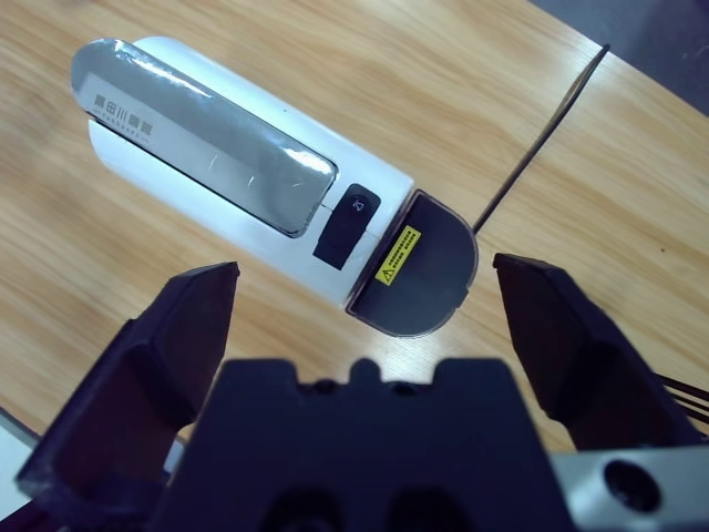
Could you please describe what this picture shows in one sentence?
A dark robot gripper is positioned over a wood-grain table, on which lies a white device with a shiny silver panel, a dark rounded end and a yellow warning label.
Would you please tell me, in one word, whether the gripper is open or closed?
Open
how wide the object @ (345, 221) is, in centimetres?
2.0 cm
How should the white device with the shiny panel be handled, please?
Grip its body gently, avoiding scratches.
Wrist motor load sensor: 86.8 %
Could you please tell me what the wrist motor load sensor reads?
It reads 86.8 %.
